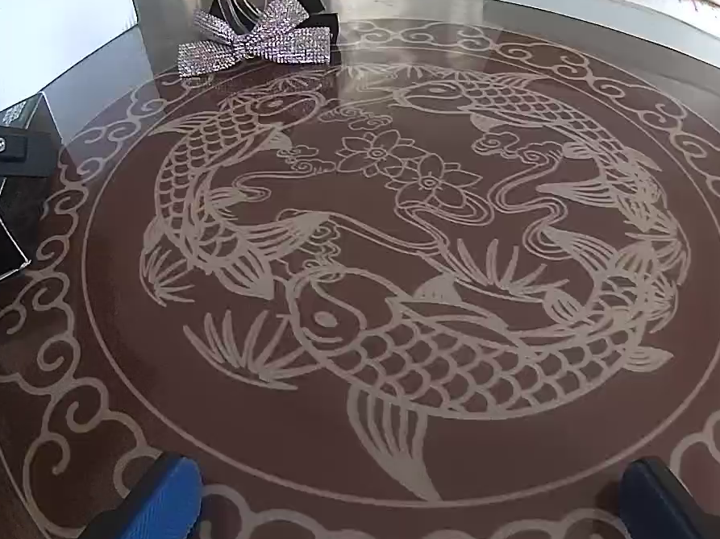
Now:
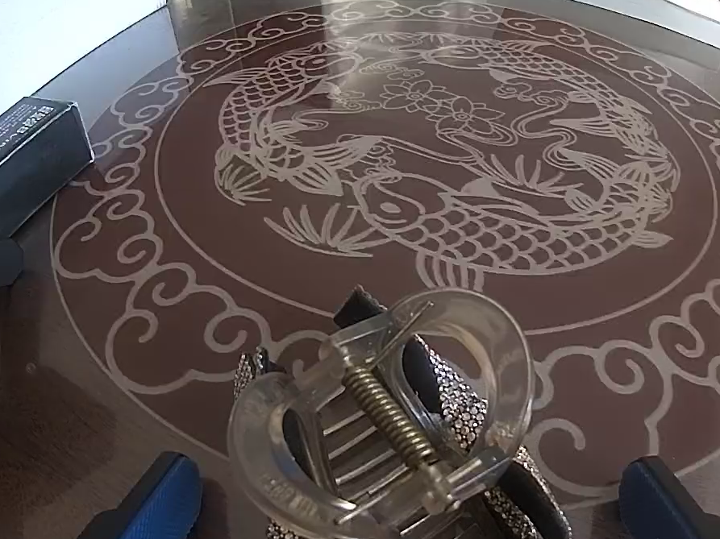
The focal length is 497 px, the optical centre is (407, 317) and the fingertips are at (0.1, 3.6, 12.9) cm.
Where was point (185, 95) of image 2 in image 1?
[128, 146]
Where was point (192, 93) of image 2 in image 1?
[135, 144]
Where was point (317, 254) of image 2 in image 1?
[235, 382]
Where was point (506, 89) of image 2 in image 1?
[488, 141]
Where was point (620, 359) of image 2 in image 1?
[584, 535]
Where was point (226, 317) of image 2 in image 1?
[136, 456]
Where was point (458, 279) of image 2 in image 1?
[395, 427]
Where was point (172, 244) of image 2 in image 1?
[88, 352]
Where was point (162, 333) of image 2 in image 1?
[73, 466]
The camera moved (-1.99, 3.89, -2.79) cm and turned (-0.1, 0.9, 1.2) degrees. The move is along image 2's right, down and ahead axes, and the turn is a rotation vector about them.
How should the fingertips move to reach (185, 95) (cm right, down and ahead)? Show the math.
In image 1: (128, 146)
Lens distortion: too large to triangulate
Estimated depth ≈ 22.6 cm
Right of the camera ≈ -11.8 cm
Down from the camera ≈ -11.8 cm
From the fingertips = (right, down, depth) - fingertips = (-11.8, -11.8, 22.6) - (0.1, 3.6, 12.9) = (-11.9, -15.4, 9.7) cm
Is that point where the fingertips would close? no
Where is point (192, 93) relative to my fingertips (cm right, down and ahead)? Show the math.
In image 1: (135, 144)
Lens distortion: too large to triangulate
Estimated depth ≈ 22.7 cm
Right of the camera ≈ -11.4 cm
Down from the camera ≈ -11.9 cm
From the fingertips = (right, down, depth) - fingertips = (-11.4, -11.9, 22.7) - (0.1, 3.6, 12.9) = (-11.5, -15.5, 9.8) cm
Is that point where the fingertips would close? no
